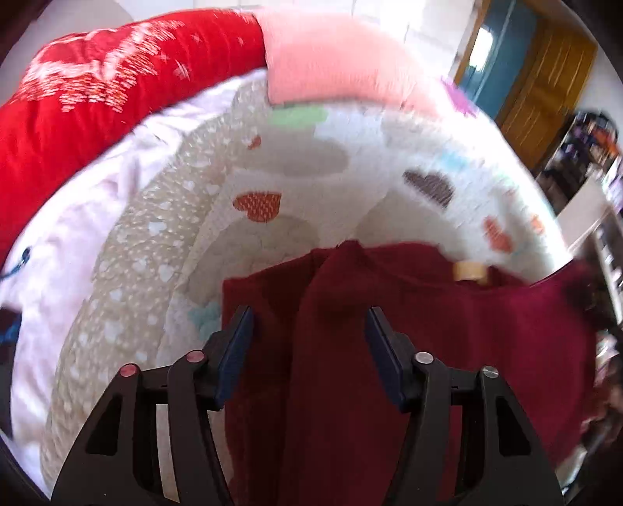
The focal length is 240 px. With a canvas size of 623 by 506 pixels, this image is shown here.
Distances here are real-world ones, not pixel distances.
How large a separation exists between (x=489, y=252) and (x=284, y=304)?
0.808 feet

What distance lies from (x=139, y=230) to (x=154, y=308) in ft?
0.253

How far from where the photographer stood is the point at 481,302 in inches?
6.63

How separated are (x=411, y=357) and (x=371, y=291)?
0.256 feet

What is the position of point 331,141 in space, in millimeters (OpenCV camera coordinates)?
(30, -150, 291)

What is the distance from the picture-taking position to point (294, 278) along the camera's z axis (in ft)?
0.515

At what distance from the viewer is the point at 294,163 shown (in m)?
0.257

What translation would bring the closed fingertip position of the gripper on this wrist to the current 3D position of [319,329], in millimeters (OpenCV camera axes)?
(7, 9, 4)

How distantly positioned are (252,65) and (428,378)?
60.1 cm

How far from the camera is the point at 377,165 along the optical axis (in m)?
0.276

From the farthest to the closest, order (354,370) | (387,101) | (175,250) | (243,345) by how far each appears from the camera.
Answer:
1. (387,101)
2. (175,250)
3. (354,370)
4. (243,345)

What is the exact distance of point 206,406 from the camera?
0.201 ft

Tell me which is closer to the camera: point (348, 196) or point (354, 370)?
point (354, 370)

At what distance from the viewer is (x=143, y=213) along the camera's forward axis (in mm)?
185

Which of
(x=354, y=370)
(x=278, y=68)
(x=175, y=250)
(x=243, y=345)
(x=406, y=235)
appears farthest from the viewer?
(x=278, y=68)

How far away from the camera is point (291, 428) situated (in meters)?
0.103

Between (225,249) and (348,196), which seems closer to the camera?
(225,249)

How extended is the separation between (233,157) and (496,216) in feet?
1.186

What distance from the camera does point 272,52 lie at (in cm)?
31.2

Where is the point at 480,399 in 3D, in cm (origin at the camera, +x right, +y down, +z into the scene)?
(5.7, 4.8, 5.3)

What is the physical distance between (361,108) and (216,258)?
35.0cm

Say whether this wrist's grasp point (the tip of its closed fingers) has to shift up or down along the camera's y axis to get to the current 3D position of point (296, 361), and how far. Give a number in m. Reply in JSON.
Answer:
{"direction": "down", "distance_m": 0.024}

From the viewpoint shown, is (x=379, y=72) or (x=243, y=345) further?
(x=379, y=72)

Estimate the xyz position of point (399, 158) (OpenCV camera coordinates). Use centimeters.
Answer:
(12.4, -13.2, 29.2)

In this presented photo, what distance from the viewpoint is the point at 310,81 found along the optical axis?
30.3 cm

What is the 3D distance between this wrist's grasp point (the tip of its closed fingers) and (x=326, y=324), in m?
0.014

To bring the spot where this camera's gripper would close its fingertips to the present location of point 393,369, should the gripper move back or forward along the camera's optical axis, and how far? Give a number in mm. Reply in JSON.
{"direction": "back", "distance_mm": 55}
